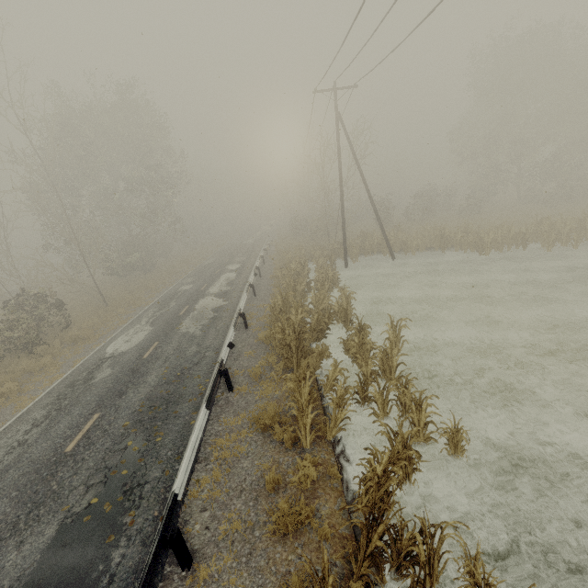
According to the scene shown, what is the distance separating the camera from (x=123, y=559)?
5.41m

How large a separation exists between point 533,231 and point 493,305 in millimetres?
10782

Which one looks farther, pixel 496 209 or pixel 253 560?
pixel 496 209

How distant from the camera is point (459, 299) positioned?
14852 millimetres

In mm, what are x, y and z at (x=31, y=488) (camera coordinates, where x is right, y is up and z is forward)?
(-6461, -4787, 7242)

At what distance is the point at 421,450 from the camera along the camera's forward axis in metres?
7.32

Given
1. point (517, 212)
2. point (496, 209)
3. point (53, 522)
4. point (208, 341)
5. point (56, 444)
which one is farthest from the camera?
point (496, 209)

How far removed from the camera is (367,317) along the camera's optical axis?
587 inches

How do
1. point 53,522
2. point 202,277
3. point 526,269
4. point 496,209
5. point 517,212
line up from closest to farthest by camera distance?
1. point 53,522
2. point 526,269
3. point 202,277
4. point 517,212
5. point 496,209

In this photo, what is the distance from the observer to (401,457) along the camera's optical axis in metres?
5.62

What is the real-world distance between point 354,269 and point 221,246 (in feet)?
97.9

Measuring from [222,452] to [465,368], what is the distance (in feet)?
26.7

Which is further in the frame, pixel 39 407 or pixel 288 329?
pixel 39 407

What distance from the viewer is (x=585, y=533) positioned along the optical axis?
5199 mm

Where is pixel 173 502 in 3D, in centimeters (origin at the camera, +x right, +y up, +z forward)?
(-230, -396, 560)

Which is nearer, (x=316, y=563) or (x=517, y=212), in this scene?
(x=316, y=563)

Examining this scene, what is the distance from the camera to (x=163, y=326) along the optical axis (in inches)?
648

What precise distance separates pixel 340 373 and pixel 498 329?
23.9 feet

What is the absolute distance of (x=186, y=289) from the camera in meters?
23.6

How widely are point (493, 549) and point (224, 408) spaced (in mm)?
7061

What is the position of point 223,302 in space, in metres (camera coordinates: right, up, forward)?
(-4.50, -0.56, 18.83)
